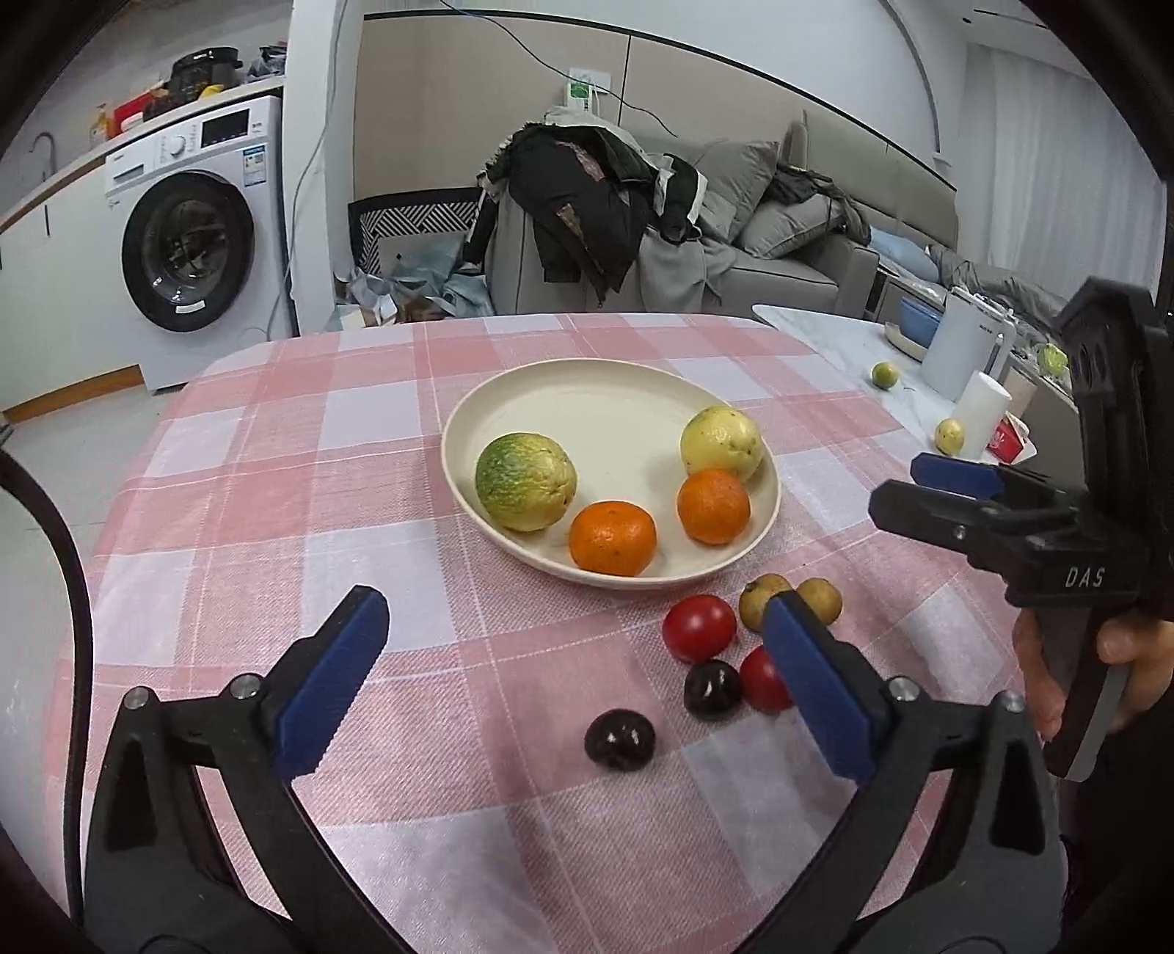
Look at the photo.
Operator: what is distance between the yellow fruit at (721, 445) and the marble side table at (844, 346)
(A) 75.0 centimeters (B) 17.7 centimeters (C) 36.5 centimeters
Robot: (A) 75.0 centimeters
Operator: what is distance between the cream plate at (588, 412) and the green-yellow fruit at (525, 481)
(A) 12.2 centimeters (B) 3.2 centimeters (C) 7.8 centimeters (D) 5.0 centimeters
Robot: (A) 12.2 centimeters
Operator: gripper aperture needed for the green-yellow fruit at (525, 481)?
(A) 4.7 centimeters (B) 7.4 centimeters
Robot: (A) 4.7 centimeters
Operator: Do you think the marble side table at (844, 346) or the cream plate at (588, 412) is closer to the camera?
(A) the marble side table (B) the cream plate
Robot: (B) the cream plate
